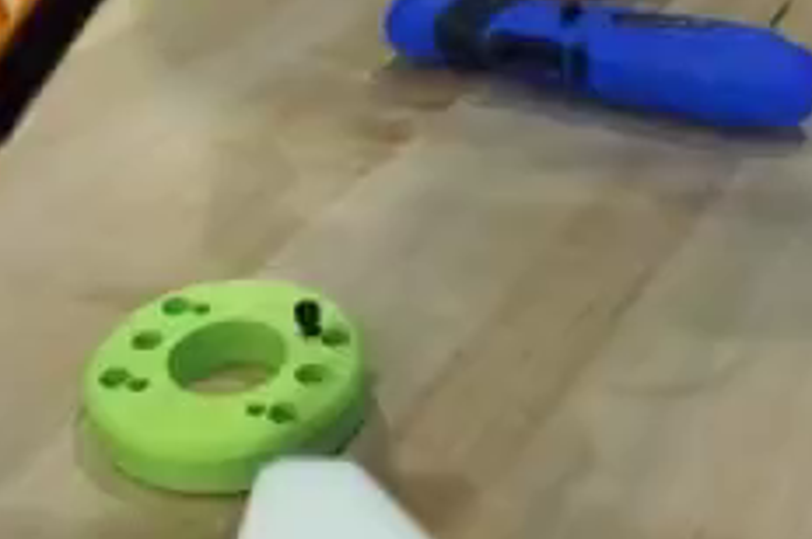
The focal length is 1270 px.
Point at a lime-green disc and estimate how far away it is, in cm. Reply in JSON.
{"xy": [225, 383], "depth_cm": 42.5}
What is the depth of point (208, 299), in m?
0.431
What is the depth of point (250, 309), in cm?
42.7
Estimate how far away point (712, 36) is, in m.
0.560
